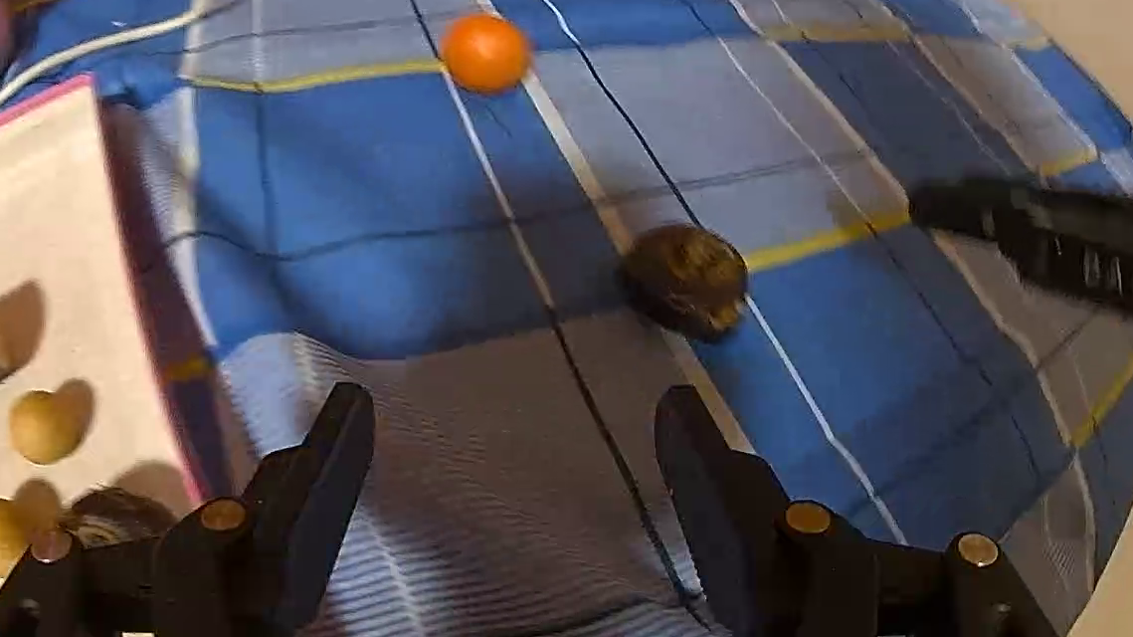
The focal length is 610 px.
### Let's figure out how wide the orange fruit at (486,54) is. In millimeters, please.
about 41 mm

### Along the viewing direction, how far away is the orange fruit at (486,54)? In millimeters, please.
about 271 mm

